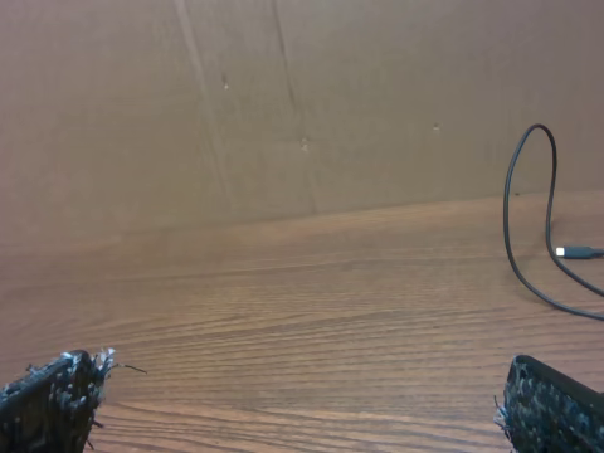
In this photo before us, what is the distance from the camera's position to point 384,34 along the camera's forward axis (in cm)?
53.0

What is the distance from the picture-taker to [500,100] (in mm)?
529

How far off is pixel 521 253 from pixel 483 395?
205 millimetres

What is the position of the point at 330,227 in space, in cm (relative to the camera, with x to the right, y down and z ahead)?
(4.3, 0.1, 61.0)

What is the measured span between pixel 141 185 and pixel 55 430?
695 mm

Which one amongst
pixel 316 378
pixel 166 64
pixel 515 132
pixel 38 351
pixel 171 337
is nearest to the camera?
pixel 316 378

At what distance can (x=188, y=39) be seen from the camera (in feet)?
1.948

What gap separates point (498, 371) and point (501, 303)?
8.6 cm

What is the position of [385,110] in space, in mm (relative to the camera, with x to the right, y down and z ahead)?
(118, -163, 569)

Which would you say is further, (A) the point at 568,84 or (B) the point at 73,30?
(B) the point at 73,30

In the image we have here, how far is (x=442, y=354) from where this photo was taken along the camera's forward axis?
13.31 inches

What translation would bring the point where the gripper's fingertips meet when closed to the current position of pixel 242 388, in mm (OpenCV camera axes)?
(-53, 106, 259)

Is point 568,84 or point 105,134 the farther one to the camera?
point 105,134

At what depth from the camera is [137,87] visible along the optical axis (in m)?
0.645

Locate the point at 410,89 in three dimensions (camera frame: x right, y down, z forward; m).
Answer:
(0.148, -0.185, 0.550)

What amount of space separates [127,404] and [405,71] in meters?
0.502

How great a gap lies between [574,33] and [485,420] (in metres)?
0.463

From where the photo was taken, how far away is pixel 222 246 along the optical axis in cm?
63.3

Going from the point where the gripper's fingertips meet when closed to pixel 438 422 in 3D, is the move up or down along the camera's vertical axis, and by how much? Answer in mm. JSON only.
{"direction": "down", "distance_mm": 103}

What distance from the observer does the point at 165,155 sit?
2.247 feet

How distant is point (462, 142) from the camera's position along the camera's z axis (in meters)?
0.562

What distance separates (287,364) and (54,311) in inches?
14.62

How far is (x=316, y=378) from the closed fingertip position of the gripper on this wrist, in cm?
26.8

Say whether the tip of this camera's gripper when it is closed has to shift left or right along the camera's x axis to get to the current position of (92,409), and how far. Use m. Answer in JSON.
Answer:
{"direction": "left", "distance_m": 0.047}

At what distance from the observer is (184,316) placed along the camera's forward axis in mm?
475

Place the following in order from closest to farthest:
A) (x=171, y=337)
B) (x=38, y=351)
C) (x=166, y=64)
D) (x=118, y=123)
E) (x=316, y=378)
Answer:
(x=316, y=378) < (x=171, y=337) < (x=38, y=351) < (x=166, y=64) < (x=118, y=123)

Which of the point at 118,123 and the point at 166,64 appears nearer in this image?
the point at 166,64
